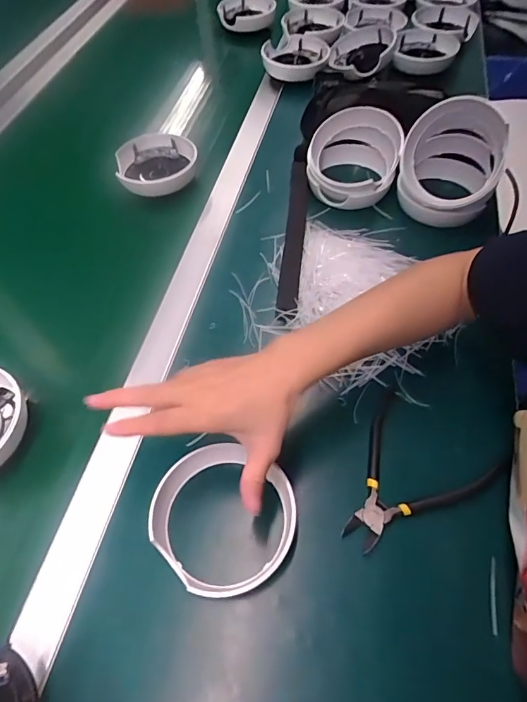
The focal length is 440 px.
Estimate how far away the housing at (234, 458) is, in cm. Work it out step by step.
Endpoints: (225, 442), (225, 599)
Physical size ≈ 13.1 cm
Apparent size = 599 - 442 = 157 px
Distance = focal length * physical size / apparent size = 440 * 13.1 / 157 = 36.7 cm
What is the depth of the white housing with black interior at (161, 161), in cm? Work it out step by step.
Endpoints: (115, 155), (197, 155)
Physical size ≈ 12.0 cm
Apparent size = 197 - 115 = 82 px
Distance = focal length * physical size / apparent size = 440 * 12.0 / 82 = 64.4 cm
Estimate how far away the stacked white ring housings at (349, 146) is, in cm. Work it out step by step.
Endpoints: (355, 106), (355, 210)
Physical size ≈ 13.9 cm
Apparent size = 210 - 106 = 104 px
Distance = focal length * physical size / apparent size = 440 * 13.9 / 104 = 58.8 cm
